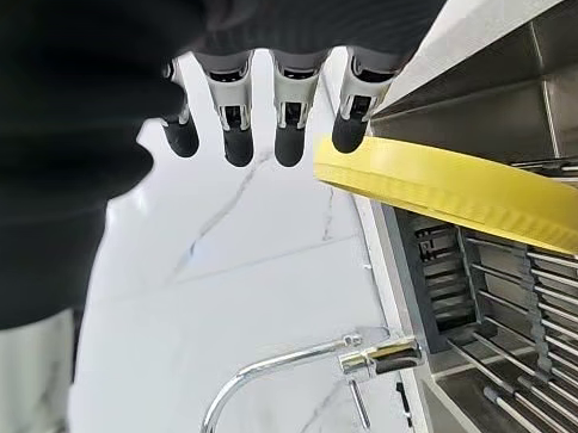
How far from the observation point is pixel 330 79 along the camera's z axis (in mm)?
541

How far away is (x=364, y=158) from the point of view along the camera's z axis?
25.2cm

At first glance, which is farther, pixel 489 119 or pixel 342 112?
pixel 489 119

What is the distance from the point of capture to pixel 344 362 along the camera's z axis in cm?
48.8

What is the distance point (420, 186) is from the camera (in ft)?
0.755

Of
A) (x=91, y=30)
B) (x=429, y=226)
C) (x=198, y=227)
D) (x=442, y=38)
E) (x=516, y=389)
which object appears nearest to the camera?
(x=91, y=30)

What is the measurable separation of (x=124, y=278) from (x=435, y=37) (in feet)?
1.712

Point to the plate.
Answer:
(466, 203)

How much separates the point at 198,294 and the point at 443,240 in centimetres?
36.5

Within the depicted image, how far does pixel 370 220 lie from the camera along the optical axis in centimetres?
55.8

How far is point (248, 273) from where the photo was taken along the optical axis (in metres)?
0.597

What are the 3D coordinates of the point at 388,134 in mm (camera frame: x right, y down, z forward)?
(107, -89, 416)

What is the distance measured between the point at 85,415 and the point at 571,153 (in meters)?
0.756

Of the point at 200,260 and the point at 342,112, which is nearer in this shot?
the point at 342,112

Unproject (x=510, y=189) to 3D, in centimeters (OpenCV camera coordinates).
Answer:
(12.0, -1.5, 21.7)

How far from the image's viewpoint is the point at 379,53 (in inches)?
4.15

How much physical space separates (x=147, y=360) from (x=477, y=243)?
0.504 meters

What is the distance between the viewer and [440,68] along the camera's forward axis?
26.5 centimetres
